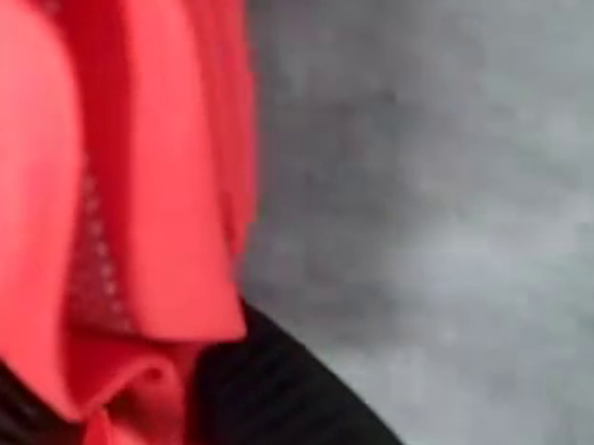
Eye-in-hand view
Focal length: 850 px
[request] Tell me how far into the scene the spot at pixel (270, 359) sits, measured from the camera.
[reply] 11.4 centimetres.
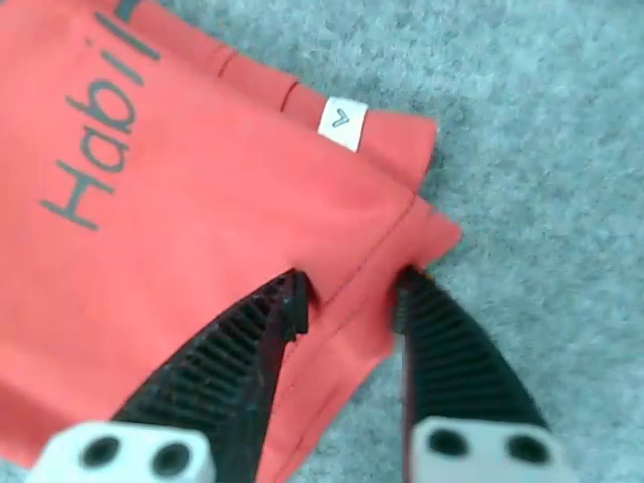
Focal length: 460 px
[request] Tell me how far into the scene the spot at pixel (577, 189) sits, measured from the camera.
[reply] 14.2 centimetres.
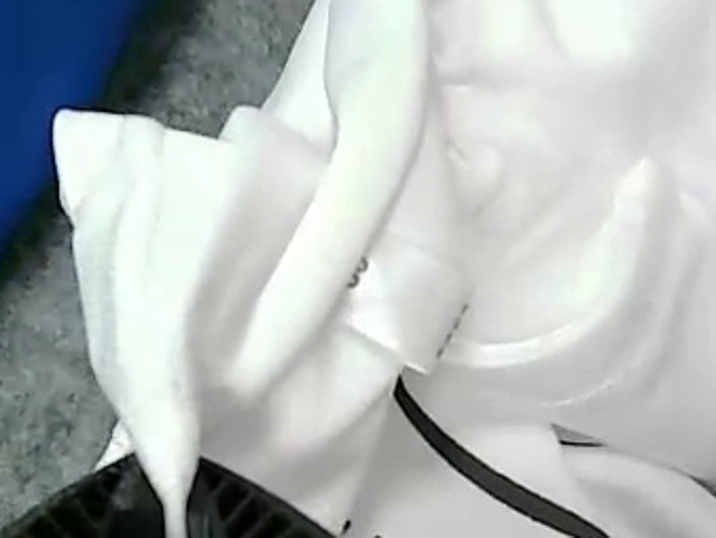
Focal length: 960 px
[request] Tell me how far into the scene the spot at pixel (261, 445) sits, measured from the camera.
[reply] 13.9 centimetres.
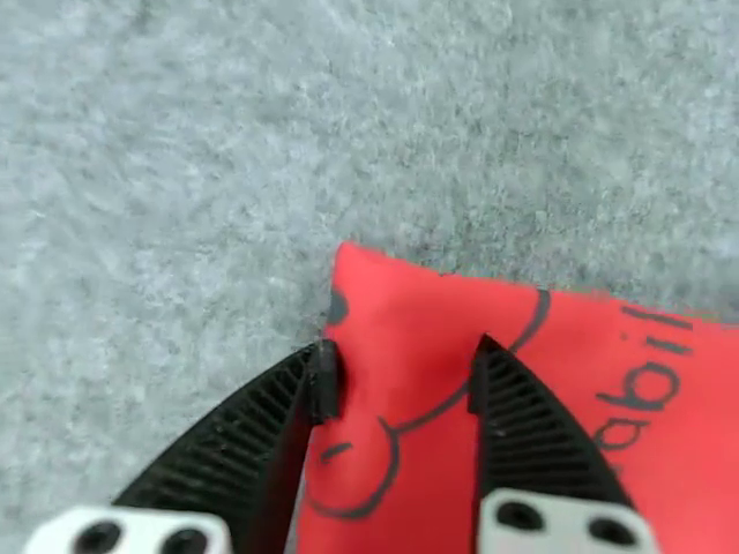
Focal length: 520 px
[request] Tell me how far into the scene the red shirt located at (577, 358) sits, measured from the camera.
[reply] 13.4 centimetres.
